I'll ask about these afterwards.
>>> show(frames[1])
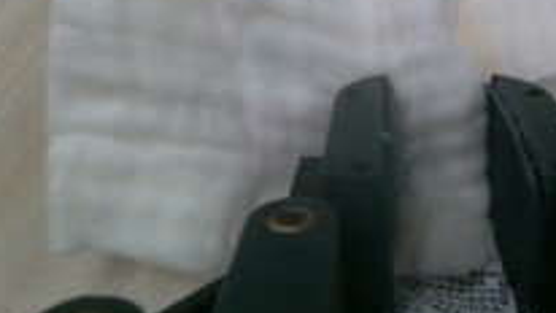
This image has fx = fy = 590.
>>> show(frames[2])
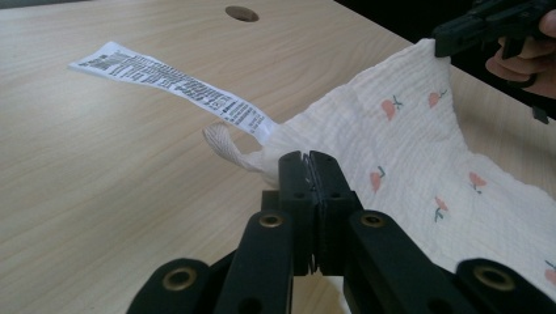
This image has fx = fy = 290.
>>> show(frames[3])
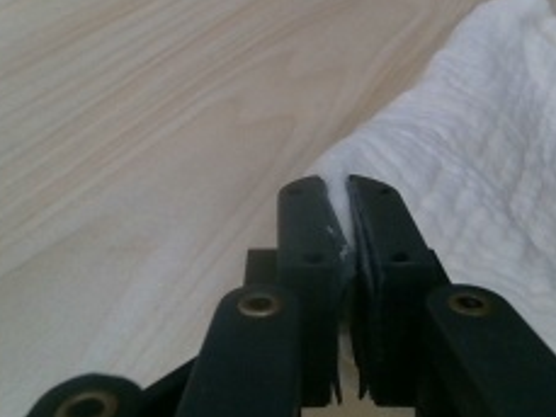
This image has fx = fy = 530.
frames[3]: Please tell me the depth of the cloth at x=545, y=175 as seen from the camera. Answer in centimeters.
~22.0 centimetres.

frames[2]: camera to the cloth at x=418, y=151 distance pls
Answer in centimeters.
~26.9 centimetres.

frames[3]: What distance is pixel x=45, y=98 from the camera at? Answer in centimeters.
~18.6 centimetres.

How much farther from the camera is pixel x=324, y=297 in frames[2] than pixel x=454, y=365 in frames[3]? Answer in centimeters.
10.9 centimetres.

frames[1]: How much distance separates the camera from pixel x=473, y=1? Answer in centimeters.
~9.9 centimetres.

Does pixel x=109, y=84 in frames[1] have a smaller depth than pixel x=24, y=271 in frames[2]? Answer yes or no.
Yes.

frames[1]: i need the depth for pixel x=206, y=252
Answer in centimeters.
~9.3 centimetres.

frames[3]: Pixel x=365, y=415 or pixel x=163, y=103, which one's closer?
Pixel x=365, y=415.

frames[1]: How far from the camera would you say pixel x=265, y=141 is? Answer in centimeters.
~9.3 centimetres.

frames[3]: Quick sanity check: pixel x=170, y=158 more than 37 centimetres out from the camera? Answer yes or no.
No.

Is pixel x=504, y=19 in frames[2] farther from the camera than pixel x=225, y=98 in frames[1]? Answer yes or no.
Yes.

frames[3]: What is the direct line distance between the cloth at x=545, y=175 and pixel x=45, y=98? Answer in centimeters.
~20.0 centimetres.

